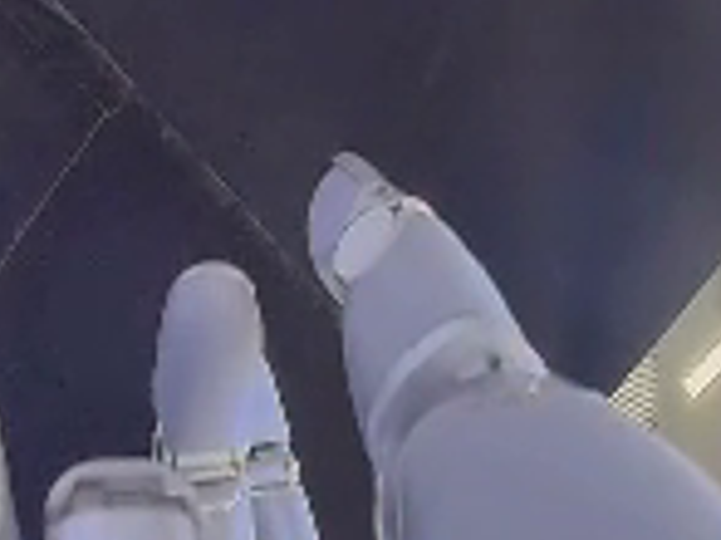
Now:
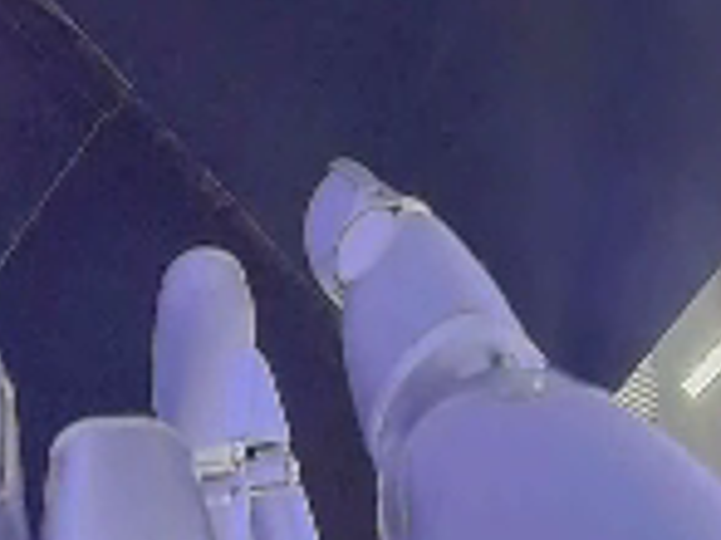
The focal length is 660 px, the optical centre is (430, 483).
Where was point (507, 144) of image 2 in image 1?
[508, 143]
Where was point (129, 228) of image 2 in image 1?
[133, 223]
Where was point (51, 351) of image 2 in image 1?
[53, 343]
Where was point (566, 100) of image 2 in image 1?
[567, 99]
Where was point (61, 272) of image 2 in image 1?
[64, 268]
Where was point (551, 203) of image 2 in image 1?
[552, 202]
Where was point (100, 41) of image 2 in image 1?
[103, 39]
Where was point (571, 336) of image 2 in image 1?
[570, 332]
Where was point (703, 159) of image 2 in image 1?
[704, 158]
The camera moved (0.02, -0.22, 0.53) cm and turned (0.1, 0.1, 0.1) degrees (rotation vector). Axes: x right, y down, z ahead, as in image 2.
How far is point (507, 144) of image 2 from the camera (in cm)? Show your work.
In image 1: (508, 143)
Lens distortion: too large to triangulate
Depth by eye ≈ 102.4 cm
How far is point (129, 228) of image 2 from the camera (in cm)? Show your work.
In image 1: (133, 223)
Lens distortion: too large to triangulate
Depth by eye ≈ 79.5 cm
